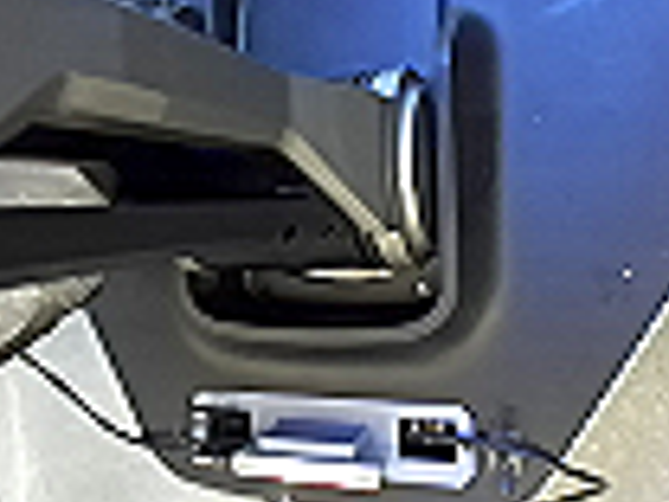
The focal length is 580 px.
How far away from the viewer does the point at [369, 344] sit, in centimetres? 39.4 cm, roughly.
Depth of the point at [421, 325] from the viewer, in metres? 0.356 m from the camera.
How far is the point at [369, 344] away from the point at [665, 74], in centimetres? About 25.0 cm, straight-line.
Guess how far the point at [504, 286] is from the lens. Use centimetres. Approximately 35.9 cm.
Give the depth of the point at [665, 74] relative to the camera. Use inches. Close to 12.9 in.
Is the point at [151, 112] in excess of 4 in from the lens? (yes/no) Yes
